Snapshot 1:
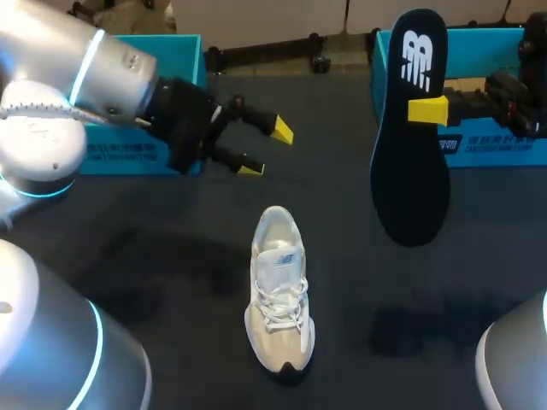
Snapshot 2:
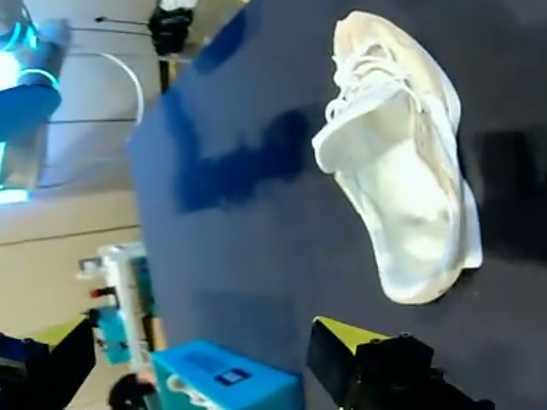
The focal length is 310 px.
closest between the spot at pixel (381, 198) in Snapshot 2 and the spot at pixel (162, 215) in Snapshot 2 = The spot at pixel (381, 198) in Snapshot 2.
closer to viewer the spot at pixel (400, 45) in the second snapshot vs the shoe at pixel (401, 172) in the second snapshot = The spot at pixel (400, 45) in the second snapshot.
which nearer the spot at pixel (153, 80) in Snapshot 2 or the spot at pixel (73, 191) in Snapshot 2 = The spot at pixel (73, 191) in Snapshot 2.
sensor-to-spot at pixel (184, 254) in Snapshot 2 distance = 74.1 cm.
